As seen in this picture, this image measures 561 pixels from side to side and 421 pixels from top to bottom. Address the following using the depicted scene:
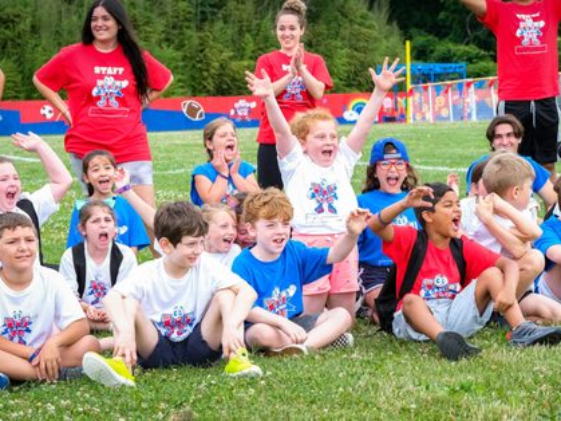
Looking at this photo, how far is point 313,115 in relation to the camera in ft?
24.4

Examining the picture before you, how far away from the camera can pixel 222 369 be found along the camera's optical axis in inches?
227

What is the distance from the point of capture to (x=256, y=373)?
533cm

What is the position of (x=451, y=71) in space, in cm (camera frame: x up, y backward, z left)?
(726, -5616, -897)

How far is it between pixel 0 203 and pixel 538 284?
11.6ft

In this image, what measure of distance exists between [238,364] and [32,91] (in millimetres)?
42865

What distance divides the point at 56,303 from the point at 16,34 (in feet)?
143

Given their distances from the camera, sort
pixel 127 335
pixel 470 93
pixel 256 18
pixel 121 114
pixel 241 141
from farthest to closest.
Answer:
pixel 256 18 > pixel 470 93 > pixel 241 141 > pixel 121 114 > pixel 127 335

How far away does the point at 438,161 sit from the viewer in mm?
20620

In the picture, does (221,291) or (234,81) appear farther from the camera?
(234,81)

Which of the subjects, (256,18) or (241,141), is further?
(256,18)

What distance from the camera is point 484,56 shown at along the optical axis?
63.6 m

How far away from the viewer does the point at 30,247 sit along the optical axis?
574 centimetres

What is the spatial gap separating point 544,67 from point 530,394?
573cm

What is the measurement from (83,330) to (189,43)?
4657 centimetres

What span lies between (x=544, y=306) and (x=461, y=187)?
8.67 meters

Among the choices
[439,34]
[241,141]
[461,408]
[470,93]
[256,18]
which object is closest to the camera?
[461,408]

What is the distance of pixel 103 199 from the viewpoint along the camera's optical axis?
7.58 metres

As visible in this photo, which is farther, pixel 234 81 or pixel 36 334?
pixel 234 81

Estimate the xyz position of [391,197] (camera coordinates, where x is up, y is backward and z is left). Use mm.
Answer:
(88, -7406, -766)

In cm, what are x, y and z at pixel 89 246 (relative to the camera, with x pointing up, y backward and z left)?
(-23, -712, 126)

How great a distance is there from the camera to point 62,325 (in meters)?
5.83

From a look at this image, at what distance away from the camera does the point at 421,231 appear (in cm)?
639
